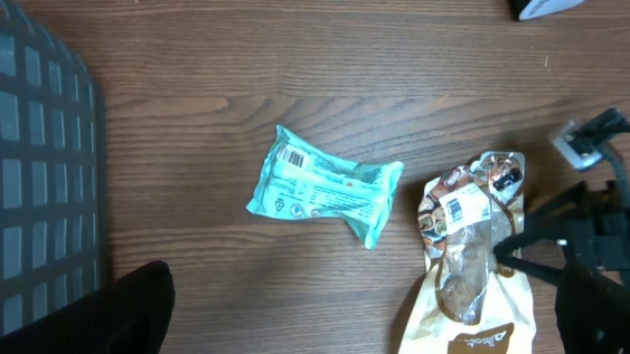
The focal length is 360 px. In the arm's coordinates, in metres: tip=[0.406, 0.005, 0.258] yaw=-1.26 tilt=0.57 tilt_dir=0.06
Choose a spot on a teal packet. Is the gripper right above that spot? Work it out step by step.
Teal packet: pixel (315, 185)
Where the gripper would land: (316, 216)
Offset right in the image ≈ -0.002 m
Offset up in the image ≈ 0.028 m
Image right, in the arm's axes = (cos(yaw), sin(yaw)) = (cos(-1.26), sin(-1.26)) = (0.306, -0.952)
Image up, in the arm's axes = (-sin(yaw), cos(yaw)) = (0.952, 0.306)
Move = offset right * image right + offset up * image up = -0.002 * (0.306, -0.952) + 0.028 * (0.952, 0.306) = (0.026, 0.010) m
Target = tip + move = (0.406, 0.005) + (0.026, 0.010) = (0.432, 0.015) m
Length of the move = sqrt(0.026^2 + 0.010^2) = 0.028 m
Lined up (within 0.02 m)? 0.028 >= 0.02, so no
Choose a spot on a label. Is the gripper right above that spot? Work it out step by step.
Label: pixel (466, 202)
Where the gripper would land: (316, 216)
Offset right in the image ≈ 0.138 m
Offset up in the image ≈ 0.014 m
Image right, in the arm's axes = (cos(yaw), sin(yaw)) = (cos(-1.26), sin(-1.26)) = (0.306, -0.952)
Image up, in the arm's axes = (-sin(yaw), cos(yaw)) = (0.952, 0.306)
Move = offset right * image right + offset up * image up = 0.138 * (0.306, -0.952) + 0.014 * (0.952, 0.306) = (0.056, -0.127) m
Target = tip + move = (0.406, 0.005) + (0.056, -0.127) = (0.462, -0.122) m
Length of the move = sqrt(0.056^2 + (-0.127)^2) = 0.139 m
Lined up (within 0.02 m)? 0.139 >= 0.02, so no
